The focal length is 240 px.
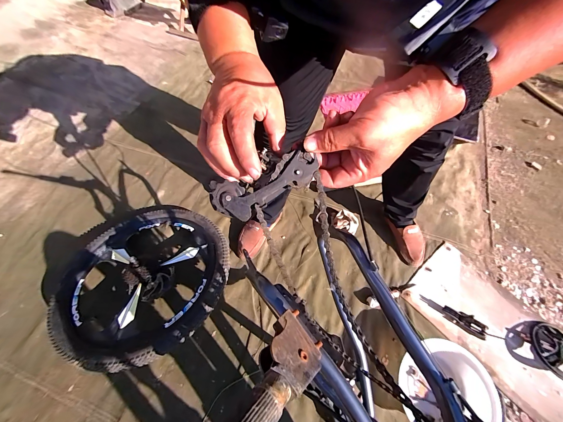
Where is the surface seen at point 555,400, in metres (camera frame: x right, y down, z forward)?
(0.779, 0.537, 0.680)

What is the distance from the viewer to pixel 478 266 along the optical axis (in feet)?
2.92

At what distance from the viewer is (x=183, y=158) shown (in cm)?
115.2

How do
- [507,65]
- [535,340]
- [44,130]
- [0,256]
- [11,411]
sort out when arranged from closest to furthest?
1. [507,65]
2. [11,411]
3. [535,340]
4. [0,256]
5. [44,130]

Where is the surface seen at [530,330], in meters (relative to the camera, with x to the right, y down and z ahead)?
(0.786, 0.378, 0.756)

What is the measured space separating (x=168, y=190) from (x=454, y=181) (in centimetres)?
127.5

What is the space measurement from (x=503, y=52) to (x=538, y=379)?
99.5 centimetres

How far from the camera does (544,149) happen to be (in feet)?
3.87

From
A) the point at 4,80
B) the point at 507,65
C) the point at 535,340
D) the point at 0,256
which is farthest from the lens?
the point at 4,80

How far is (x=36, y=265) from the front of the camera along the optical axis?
0.88 meters

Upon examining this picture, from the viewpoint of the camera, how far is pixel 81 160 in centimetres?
115.2

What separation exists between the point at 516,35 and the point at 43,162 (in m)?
1.64

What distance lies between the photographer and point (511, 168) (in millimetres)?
1136

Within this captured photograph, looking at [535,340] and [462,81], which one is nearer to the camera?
[462,81]

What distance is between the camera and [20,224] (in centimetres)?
98.4

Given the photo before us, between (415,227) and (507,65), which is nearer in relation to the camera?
(507,65)

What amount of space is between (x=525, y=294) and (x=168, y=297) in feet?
4.06

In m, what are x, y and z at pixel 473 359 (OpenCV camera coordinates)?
(0.536, 0.416, 0.670)

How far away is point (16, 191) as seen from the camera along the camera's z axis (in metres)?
1.06

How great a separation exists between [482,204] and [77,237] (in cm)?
168.1

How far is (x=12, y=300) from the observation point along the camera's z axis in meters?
0.83

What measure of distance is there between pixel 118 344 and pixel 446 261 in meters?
1.08

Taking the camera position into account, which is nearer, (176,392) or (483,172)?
(176,392)
